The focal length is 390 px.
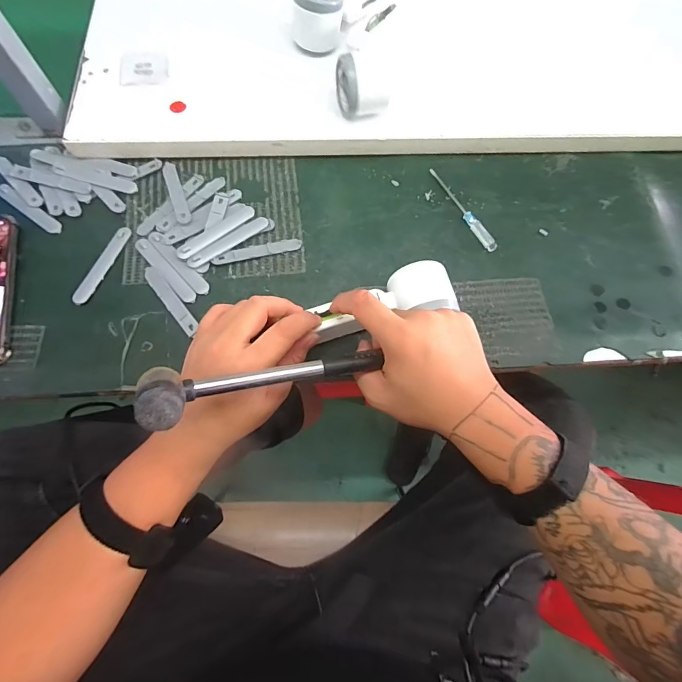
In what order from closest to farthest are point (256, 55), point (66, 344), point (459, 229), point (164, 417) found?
point (164, 417) < point (66, 344) < point (459, 229) < point (256, 55)

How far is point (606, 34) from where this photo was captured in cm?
57.3

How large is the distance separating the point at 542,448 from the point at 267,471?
0.862m

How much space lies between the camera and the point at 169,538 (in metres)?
0.319

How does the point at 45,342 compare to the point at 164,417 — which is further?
the point at 45,342

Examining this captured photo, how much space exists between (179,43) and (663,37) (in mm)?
693

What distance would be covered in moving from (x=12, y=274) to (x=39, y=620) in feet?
1.028

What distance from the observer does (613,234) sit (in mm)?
449

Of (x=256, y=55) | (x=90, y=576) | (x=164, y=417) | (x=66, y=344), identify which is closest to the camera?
(x=164, y=417)

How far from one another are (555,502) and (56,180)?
1.868 feet

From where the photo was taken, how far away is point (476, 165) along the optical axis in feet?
1.567

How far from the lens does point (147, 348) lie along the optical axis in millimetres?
386

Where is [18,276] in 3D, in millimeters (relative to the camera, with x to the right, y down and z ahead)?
(-331, -67, 404)

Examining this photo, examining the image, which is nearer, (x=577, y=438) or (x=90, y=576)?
(x=90, y=576)

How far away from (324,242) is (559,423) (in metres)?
0.352

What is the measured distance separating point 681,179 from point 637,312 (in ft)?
0.685

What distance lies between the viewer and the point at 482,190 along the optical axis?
46.7cm

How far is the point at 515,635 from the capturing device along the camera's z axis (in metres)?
0.421

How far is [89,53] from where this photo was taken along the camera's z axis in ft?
1.544

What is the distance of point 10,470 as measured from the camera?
34.7 cm

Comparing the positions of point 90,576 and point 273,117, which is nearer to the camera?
point 90,576

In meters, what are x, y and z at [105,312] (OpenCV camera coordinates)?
(-0.238, -0.029, 0.396)

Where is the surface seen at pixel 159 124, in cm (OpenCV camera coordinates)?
(-20.6, -24.5, 44.5)
